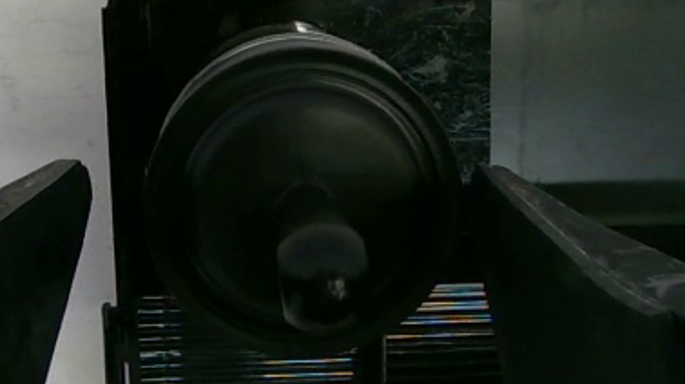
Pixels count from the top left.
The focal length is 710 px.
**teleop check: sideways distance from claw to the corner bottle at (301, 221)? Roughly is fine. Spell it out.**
Six millimetres right

